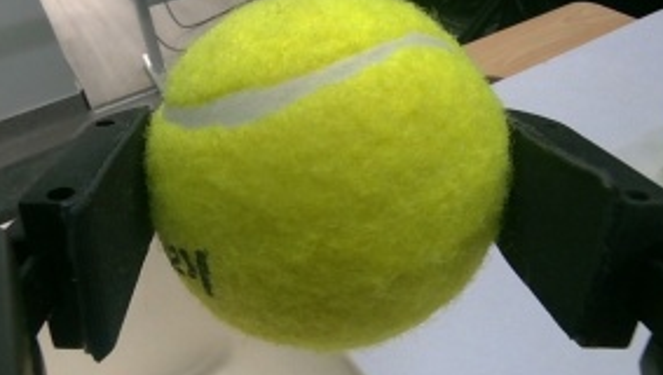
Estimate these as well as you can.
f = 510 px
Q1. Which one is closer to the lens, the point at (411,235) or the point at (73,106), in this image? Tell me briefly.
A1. It looks like the point at (411,235) is nearer.

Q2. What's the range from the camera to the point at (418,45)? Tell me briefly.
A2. Somewhere near 8.7 cm.

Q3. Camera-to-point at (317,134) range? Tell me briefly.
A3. It's 8.0 cm away.

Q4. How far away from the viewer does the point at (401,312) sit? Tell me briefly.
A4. Close to 9.3 cm.

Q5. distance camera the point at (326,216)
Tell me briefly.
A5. Roughly 8.2 cm.

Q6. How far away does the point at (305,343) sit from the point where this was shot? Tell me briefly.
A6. It's 9.6 cm away.

